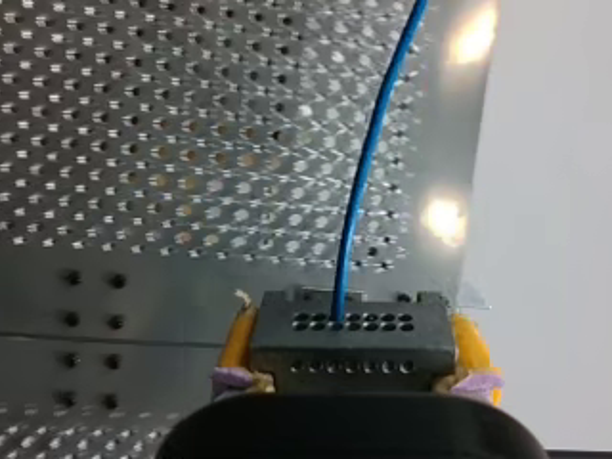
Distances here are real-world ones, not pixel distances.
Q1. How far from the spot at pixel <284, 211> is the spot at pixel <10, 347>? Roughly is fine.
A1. 22 cm

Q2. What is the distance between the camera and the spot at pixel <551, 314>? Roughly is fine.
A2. 47 cm

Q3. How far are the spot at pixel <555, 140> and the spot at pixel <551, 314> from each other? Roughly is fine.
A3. 14 cm

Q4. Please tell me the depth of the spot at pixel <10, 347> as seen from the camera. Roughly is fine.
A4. 43 cm

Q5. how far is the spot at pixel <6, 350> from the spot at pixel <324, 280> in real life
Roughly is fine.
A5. 23 cm

